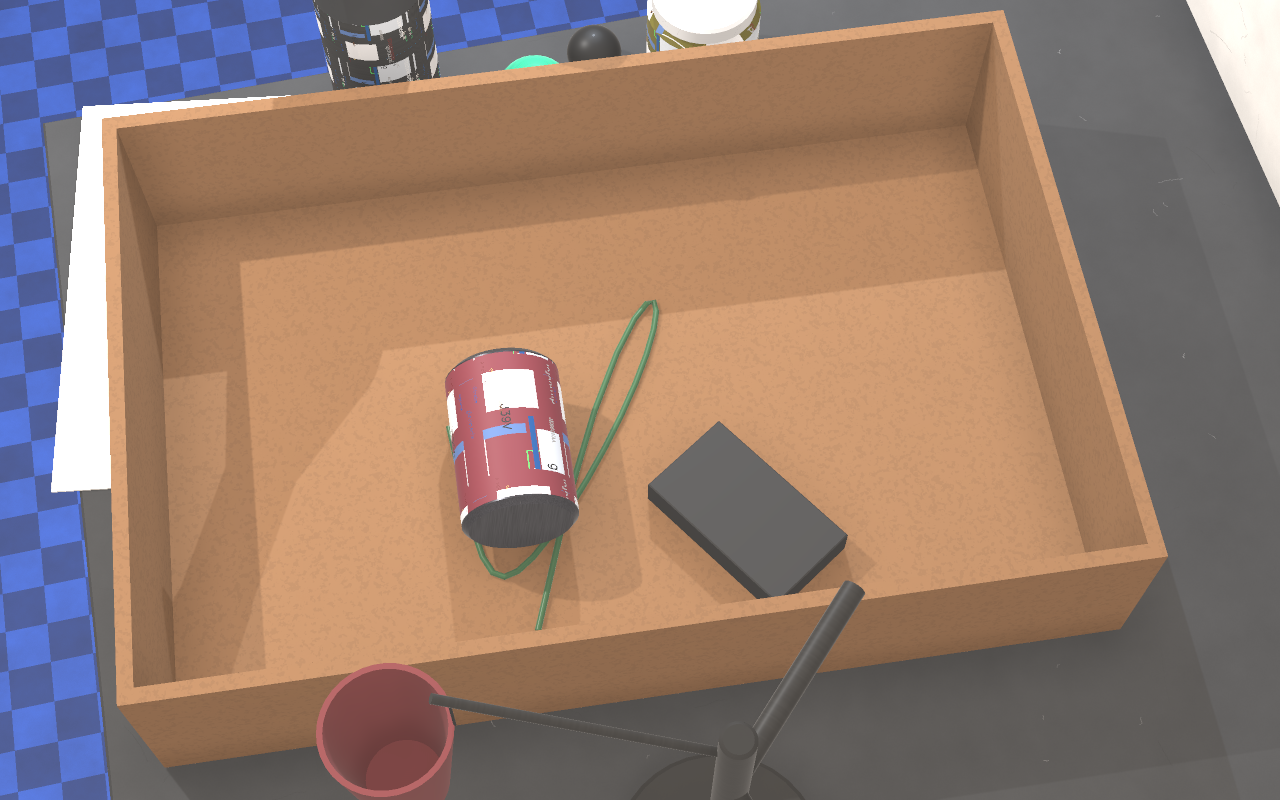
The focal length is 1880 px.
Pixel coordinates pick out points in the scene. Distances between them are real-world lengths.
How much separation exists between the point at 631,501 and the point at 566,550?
54 mm

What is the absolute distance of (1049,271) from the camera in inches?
47.56

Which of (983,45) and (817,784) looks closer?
(817,784)

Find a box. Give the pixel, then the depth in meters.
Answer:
(746, 515), 1.198 meters

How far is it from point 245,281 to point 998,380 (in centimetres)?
52.0

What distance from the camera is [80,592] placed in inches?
83.23

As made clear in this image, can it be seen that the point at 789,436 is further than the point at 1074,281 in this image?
Yes

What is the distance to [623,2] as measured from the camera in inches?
98.34

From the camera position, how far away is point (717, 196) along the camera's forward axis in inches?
52.57

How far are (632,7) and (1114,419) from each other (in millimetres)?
1498

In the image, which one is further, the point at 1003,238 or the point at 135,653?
the point at 1003,238

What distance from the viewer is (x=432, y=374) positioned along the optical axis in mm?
1269

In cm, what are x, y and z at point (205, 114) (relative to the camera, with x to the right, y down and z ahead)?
(-28.2, -18.5, 122.4)

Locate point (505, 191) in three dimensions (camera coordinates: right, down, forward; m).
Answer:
(-0.095, -0.148, 1.337)

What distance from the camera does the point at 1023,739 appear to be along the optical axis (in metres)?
1.160

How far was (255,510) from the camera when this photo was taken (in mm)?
1223

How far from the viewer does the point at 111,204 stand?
46.92 inches

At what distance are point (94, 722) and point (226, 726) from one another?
3.354 ft
